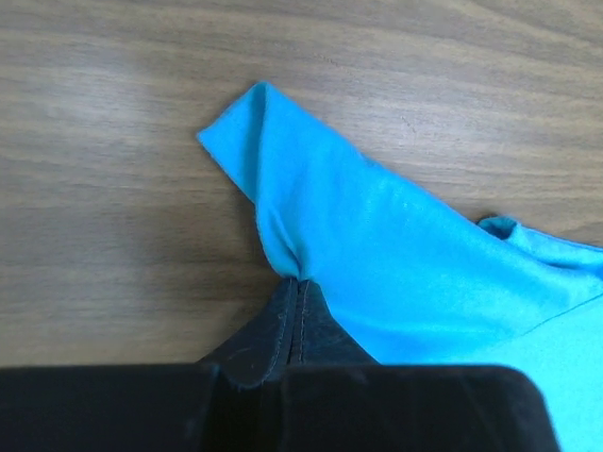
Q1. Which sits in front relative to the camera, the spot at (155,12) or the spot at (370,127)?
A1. the spot at (155,12)

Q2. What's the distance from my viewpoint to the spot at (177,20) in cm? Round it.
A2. approximately 12 cm

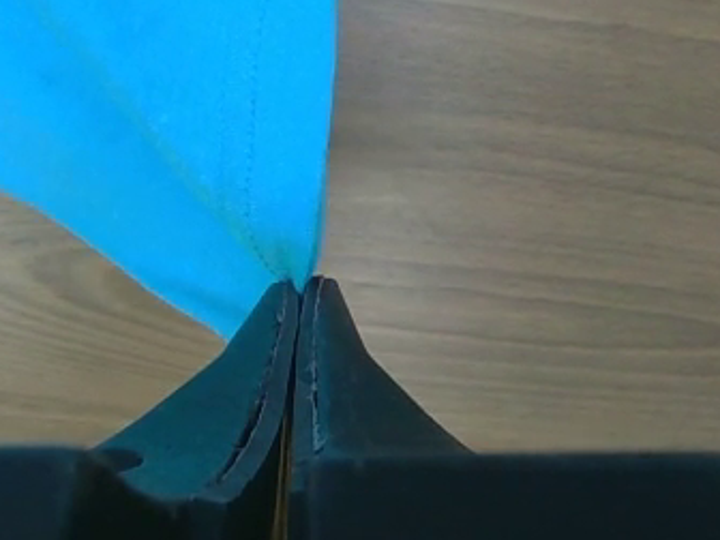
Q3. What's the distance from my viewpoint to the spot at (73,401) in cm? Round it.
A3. approximately 25 cm

